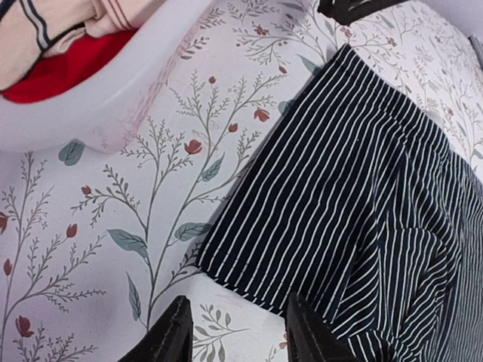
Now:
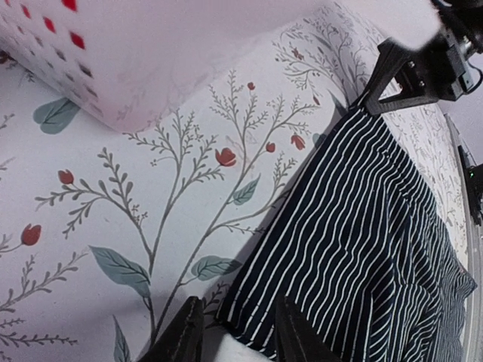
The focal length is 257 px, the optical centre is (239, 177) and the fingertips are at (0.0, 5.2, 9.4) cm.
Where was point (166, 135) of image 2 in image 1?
[146, 143]
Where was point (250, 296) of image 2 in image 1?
[219, 246]
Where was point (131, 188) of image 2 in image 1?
[127, 187]
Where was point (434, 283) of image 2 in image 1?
[445, 225]
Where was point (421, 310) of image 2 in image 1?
[429, 254]
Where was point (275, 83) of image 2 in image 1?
[236, 68]
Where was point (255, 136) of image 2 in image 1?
[218, 122]
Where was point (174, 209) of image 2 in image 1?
[158, 194]
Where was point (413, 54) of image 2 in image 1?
out of view
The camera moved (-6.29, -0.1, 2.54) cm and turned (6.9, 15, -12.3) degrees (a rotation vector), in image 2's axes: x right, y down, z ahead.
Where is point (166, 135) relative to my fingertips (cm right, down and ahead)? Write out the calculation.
In image 1: (146, 143)
Lens distortion: small
With the camera's turn undone = (146, 143) rotated by (-6.9, -15, 12.3) degrees = (70, 142)
Shift in x = 70 - 166 = -96 px
Pixels from centre = 70 - 239 = -169 px
Depth = (focal length * move right - pixels from centre * move ahead) / shift = (257 * (-6.29) - (-169) * 2.54) / (-96) = (-1616.53 - (-429.26)) / (-96) = -1187.27 / (-96) = 12.4 cm
Right of the camera = (x - centre x) * depth / focal length = (166 - 239) * 12.4 / 257 = -3.5 cm
Down from the camera = (y - centre y) * depth / focal length = (135 - 177) * 12.4 / 257 = -2.0 cm
From the fingertips = (right, down, depth) - fingertips = (-3.5, -2.0, 12.4) - (0.0, 5.2, 9.4) = (-3.5, -7.2, 3.0) cm
Between the fingers? no
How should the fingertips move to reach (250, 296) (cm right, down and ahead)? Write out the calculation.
In image 1: (219, 246)
Lens distortion: small
With the camera's turn undone = (219, 246) rotated by (-6.9, -15, 12.3) degrees = (126, 272)
Shift in x = 126 - 250 = -124 px
Pixels from centre = 126 - 239 = -113 px
Depth = (focal length * move right - pixels from centre * move ahead) / shift = (257 * (-6.29) - (-113) * 2.54) / (-124) = (-1616.53 - (-287.02)) / (-124) = -1329.51 / (-124) = 10.7 cm
Right of the camera ~ 0.5 cm
Down from the camera ~ 5.3 cm
From the fingertips = (right, down, depth) - fingertips = (0.5, 5.3, 10.7) - (0.0, 5.2, 9.4) = (0.5, 0.1, 1.3) cm
Between the fingers? maybe
